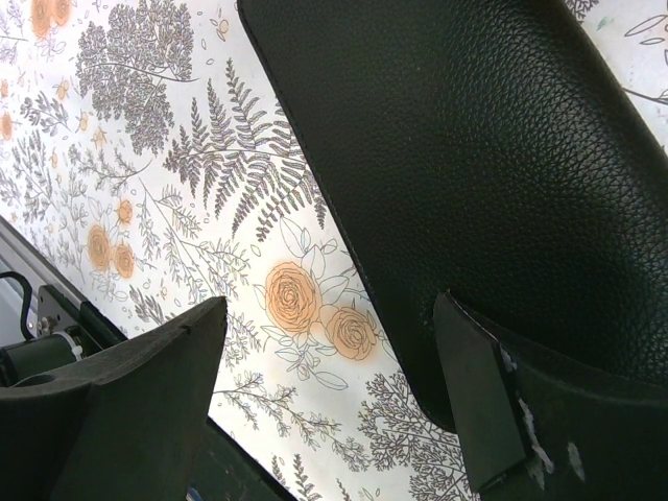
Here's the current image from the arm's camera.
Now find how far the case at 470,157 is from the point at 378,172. approx. 3.5 centimetres
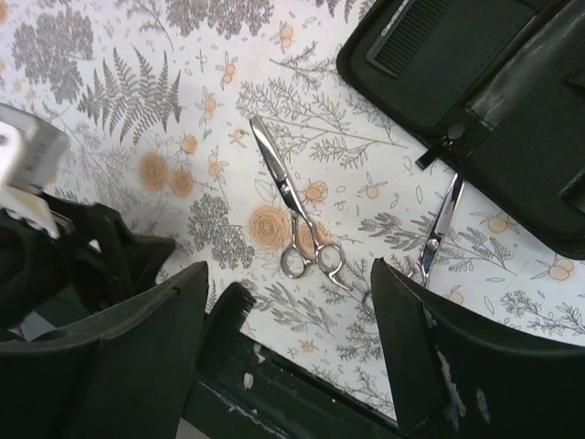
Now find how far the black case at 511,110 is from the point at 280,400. approx. 30.3 centimetres
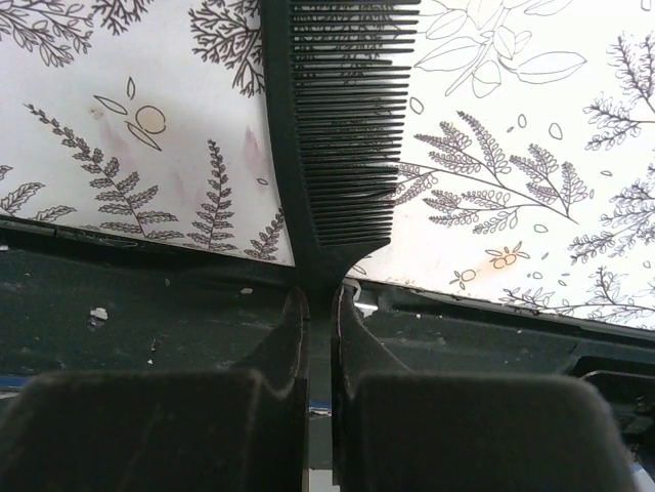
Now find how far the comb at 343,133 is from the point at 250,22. approx. 3.6 centimetres
